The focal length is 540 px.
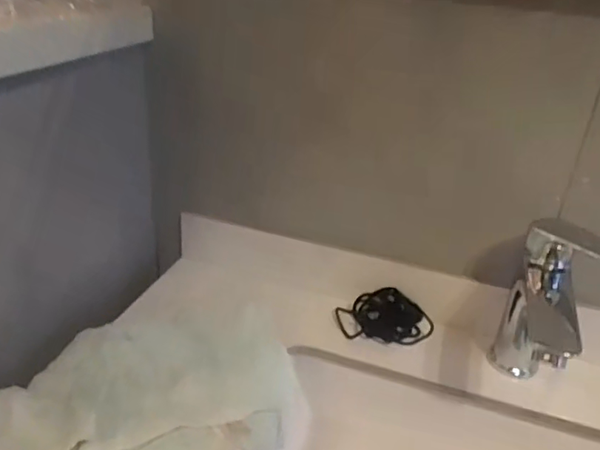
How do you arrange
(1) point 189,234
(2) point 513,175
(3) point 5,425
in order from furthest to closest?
(1) point 189,234 > (2) point 513,175 > (3) point 5,425

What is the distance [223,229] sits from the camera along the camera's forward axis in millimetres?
637

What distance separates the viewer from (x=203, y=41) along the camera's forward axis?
0.581 m

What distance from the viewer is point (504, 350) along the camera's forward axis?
544 millimetres

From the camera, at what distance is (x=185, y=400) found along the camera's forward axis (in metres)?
0.461

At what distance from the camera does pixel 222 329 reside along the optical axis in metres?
0.541

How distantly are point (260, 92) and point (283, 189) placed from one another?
0.111 meters

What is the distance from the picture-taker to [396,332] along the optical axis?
22.89 inches

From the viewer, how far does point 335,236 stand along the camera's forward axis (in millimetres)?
615

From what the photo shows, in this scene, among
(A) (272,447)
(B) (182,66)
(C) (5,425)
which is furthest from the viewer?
(B) (182,66)

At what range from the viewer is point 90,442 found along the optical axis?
40.5 centimetres

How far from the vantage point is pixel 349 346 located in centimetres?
55.1

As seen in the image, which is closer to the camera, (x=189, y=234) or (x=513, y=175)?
(x=513, y=175)

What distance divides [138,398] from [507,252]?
0.380m

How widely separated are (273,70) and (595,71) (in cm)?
31.2

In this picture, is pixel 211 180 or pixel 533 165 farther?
pixel 211 180

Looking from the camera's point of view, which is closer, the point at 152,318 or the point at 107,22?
the point at 107,22

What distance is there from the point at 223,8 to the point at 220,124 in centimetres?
12.5

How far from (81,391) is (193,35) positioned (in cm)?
37.2

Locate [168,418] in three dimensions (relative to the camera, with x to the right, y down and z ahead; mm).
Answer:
(-108, 159, 441)

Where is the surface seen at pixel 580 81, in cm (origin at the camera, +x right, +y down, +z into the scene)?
(24.5, -12.6, 46.8)

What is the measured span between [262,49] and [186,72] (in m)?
0.089

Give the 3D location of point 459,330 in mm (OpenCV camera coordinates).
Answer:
(174, 116, 588)
